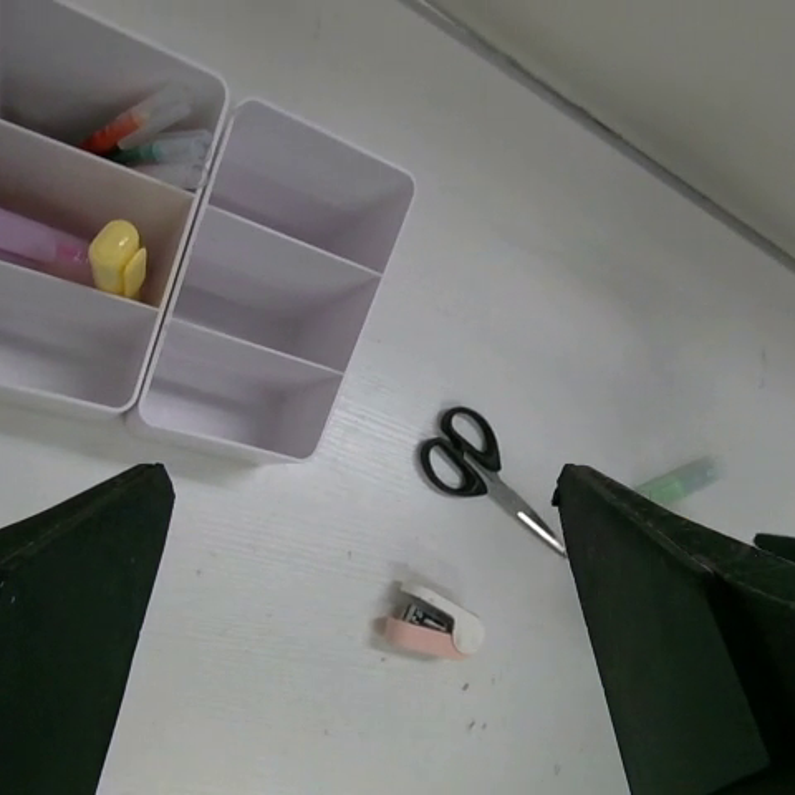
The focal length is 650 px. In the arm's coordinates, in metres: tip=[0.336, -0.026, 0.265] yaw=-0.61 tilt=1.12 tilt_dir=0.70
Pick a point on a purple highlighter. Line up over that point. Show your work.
Purple highlighter: at (5, 234)
Where the gripper would land: (169, 501)
Offset right in the picture ≈ -0.089 m
Offset up in the picture ≈ 0.111 m
Picture right, in the arm's axes = (cos(yaw), sin(yaw)) = (cos(-0.61), sin(-0.61)) = (0.820, -0.573)
Picture up, in the arm's axes = (-sin(yaw), cos(yaw)) = (0.573, 0.820)
Move = offset right · picture right + offset up · picture up = -0.089 · (0.820, -0.573) + 0.111 · (0.573, 0.820) = (-0.009, 0.142) m
Target = tip + move = (0.336, -0.026) + (-0.009, 0.142) = (0.327, 0.116) m
Distance to move = √((-0.009)² + 0.142²) = 0.142 m
Lined up before the move (within 0.02 m)? 0.142 ≥ 0.02, so no
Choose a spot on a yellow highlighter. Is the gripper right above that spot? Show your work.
Yellow highlighter: at (116, 255)
Where the gripper would land: (169, 501)
Offset right in the picture ≈ -0.046 m
Offset up in the picture ≈ 0.097 m
Picture right, in the arm's axes = (cos(yaw), sin(yaw)) = (cos(-0.61), sin(-0.61)) = (0.820, -0.573)
Picture up, in the arm's axes = (-sin(yaw), cos(yaw)) = (0.573, 0.820)
Move = offset right · picture right + offset up · picture up = -0.046 · (0.820, -0.573) + 0.097 · (0.573, 0.820) = (0.018, 0.106) m
Target = tip + move = (0.336, -0.026) + (0.018, 0.106) = (0.354, 0.080) m
Distance to move = √(0.018² + 0.106²) = 0.108 m
Lined up (within 0.02 m)? 0.108 ≥ 0.02, so no
